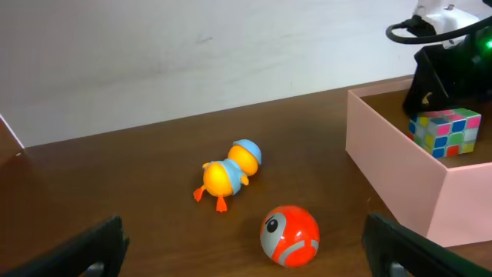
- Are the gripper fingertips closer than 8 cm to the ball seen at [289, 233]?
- No.
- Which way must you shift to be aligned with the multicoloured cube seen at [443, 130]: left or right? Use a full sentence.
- Relative to the gripper, the multicoloured cube seen at [443, 130] is on the right.
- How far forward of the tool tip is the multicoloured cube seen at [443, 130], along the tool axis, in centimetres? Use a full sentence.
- The axial distance from the jaws to the multicoloured cube seen at [443, 130] is 19.5 cm.
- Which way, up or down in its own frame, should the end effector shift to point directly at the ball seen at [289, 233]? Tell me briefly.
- Move down.
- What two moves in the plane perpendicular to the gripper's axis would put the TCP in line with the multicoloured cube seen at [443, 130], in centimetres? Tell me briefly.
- Go 23.1 cm right and 4.6 cm down.
